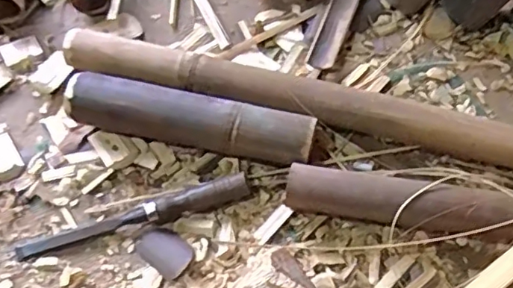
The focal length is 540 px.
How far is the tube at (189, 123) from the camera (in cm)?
60.3
